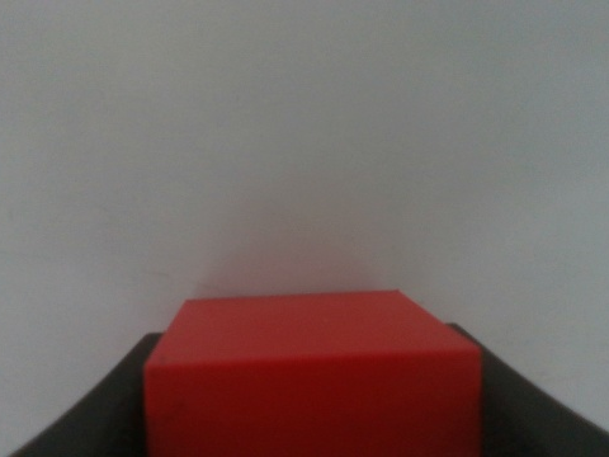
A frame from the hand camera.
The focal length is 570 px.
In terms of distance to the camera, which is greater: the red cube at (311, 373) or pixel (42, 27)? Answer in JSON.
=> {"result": "pixel (42, 27)"}
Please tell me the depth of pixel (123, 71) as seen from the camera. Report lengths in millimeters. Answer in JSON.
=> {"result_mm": 128}
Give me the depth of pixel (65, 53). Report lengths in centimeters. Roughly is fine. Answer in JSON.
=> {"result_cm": 13}
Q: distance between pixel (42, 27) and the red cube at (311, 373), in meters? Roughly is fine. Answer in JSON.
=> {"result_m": 0.10}
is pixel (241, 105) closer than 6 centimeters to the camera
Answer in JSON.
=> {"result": false}
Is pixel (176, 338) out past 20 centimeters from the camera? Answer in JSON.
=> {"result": false}
